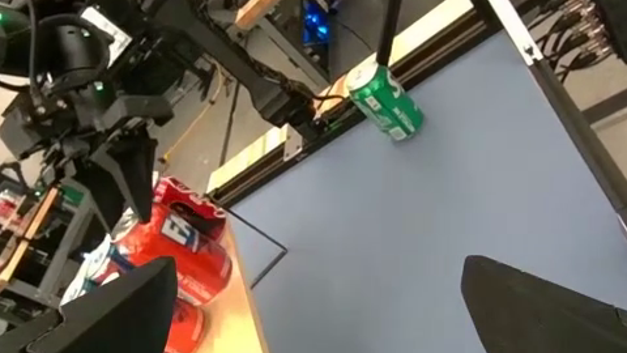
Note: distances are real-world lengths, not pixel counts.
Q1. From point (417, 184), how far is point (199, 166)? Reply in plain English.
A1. ~95.7 inches

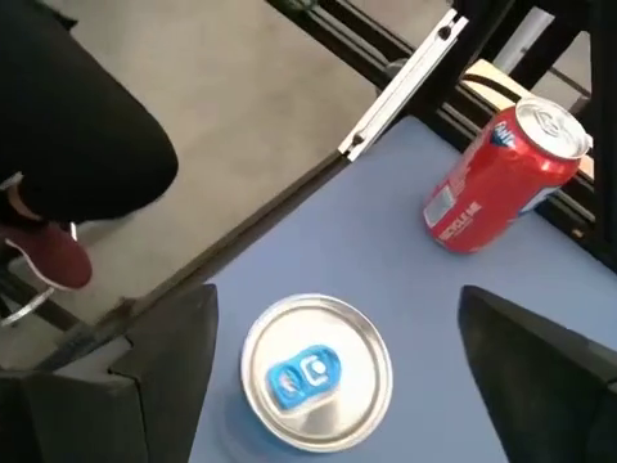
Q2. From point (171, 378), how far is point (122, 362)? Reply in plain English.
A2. ~0.5 inches

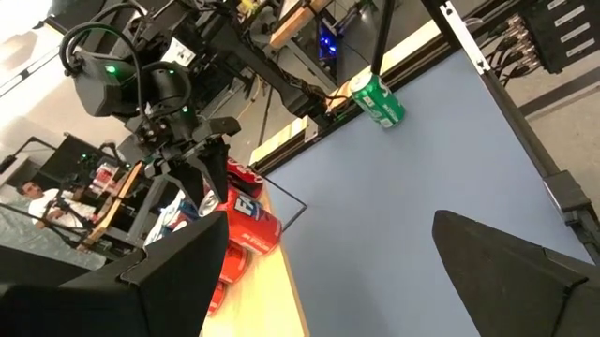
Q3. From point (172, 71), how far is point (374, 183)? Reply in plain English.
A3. ~17.4 inches

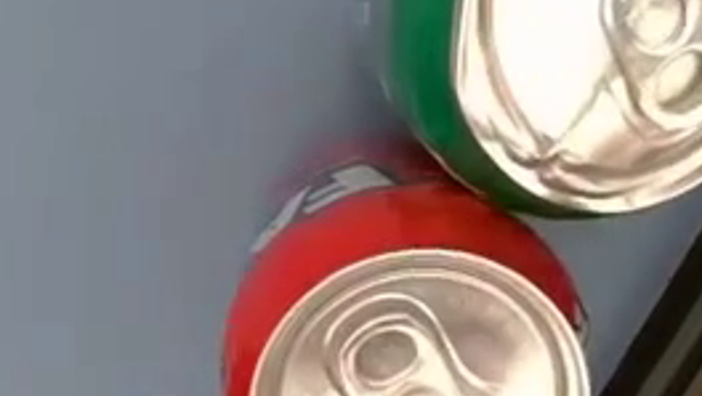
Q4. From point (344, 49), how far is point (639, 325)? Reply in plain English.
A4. ~3.9 inches

